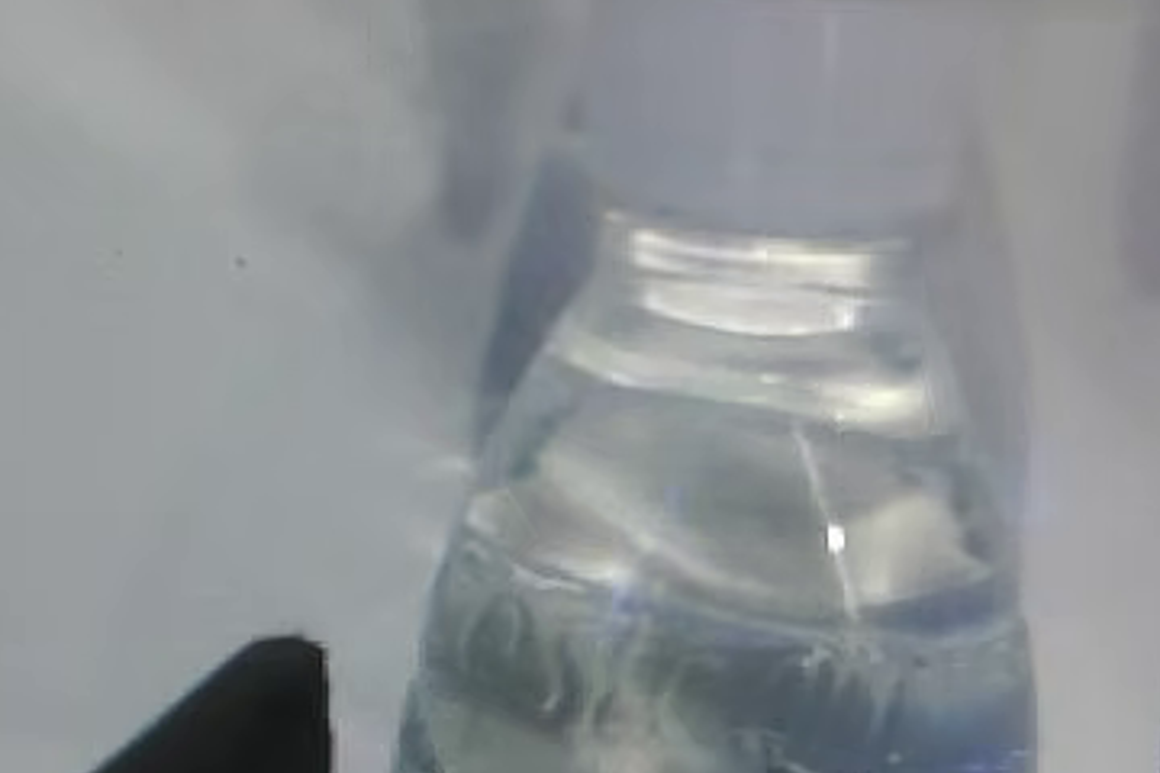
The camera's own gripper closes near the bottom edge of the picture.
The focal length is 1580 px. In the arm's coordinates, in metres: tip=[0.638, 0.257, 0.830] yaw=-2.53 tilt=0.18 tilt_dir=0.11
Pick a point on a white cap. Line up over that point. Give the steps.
White cap: pixel (797, 107)
Where the gripper would land: (819, 485)
Offset right in the picture ≈ 0.000 m
Offset up in the picture ≈ 0.045 m
Picture right, in the arm's axes = (cos(yaw), sin(yaw)) = (cos(-2.53), sin(-2.53)) = (-0.819, -0.574)
Picture up, in the arm's axes = (-sin(yaw), cos(yaw)) = (0.574, -0.819)
Move = offset right × picture right + offset up × picture up = 0.000 × (-0.819, -0.574) + 0.045 × (0.574, -0.819) = (0.026, -0.037) m
New position = tip + move = (0.638, 0.257) + (0.026, -0.037) = (0.664, 0.220) m
Distance to move = √(0.026² + (-0.037)²) = 0.045 m
Already lined up (within 0.02 m)? 0.045 ≥ 0.02, so no
